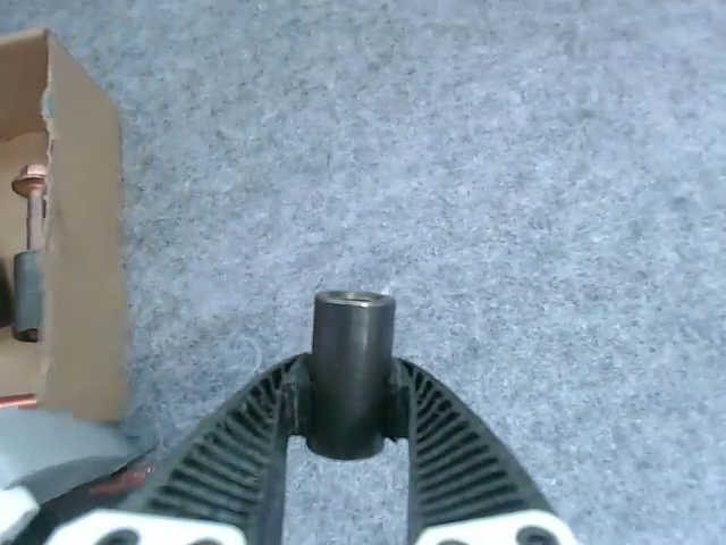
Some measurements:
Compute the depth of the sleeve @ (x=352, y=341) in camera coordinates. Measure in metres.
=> Approximately 0.110 m
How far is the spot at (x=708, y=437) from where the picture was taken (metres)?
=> Approximately 0.178 m
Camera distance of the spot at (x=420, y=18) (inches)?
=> Approximately 9.7 in
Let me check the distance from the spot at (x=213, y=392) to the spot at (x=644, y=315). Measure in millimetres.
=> Approximately 167 mm
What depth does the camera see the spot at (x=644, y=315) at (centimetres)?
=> Approximately 19.3 cm
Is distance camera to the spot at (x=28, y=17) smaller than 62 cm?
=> Yep
